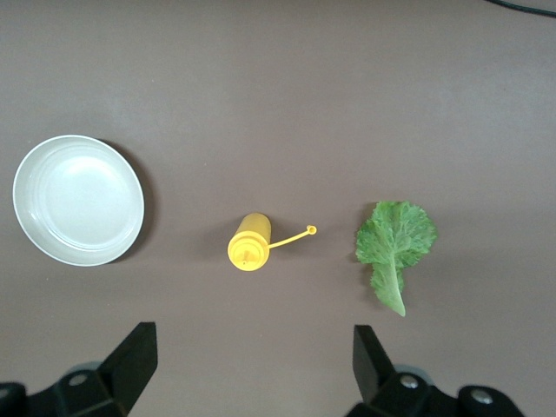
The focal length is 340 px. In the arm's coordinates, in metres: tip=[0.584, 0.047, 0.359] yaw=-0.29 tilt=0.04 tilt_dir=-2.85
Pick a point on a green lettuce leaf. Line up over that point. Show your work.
Green lettuce leaf: pixel (394, 238)
Where the gripper would land: (278, 217)
Error right in the image ≈ 0.174 m
Error up in the image ≈ -0.031 m
Image right, in the arm's axes = (cos(yaw), sin(yaw)) = (cos(-0.29), sin(-0.29)) = (0.958, -0.286)
Image up, in the arm's axes = (-sin(yaw), cos(yaw)) = (0.286, 0.958)
Move = error right · image right + error up · image up = 0.174 · (0.958, -0.286) + (-0.031) · (0.286, 0.958) = (0.158, -0.079) m
Goal = tip + move = (0.584, 0.047) + (0.158, -0.079) = (0.742, -0.032) m
Distance to move = √(0.158² + (-0.079)²) = 0.177 m
Lined up before the move (within 0.02 m)? 0.177 ≥ 0.02, so no
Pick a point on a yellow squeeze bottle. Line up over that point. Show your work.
Yellow squeeze bottle: pixel (249, 247)
Where the gripper would land: (278, 217)
Error right in the image ≈ -0.027 m
Error up in the image ≈ -0.010 m
Image right, in the arm's axes = (cos(yaw), sin(yaw)) = (cos(-0.29), sin(-0.29)) = (0.958, -0.286)
Image up, in the arm's axes = (-sin(yaw), cos(yaw)) = (0.286, 0.958)
Move = error right · image right + error up · image up = -0.027 · (0.958, -0.286) + (-0.010) · (0.286, 0.958) = (-0.029, -0.002) m
Goal = tip + move = (0.584, 0.047) + (-0.029, -0.002) = (0.555, 0.045) m
Distance to move = √((-0.029)² + (-0.002)²) = 0.029 m
Lined up before the move (within 0.02 m)? 0.029 ≥ 0.02, so no
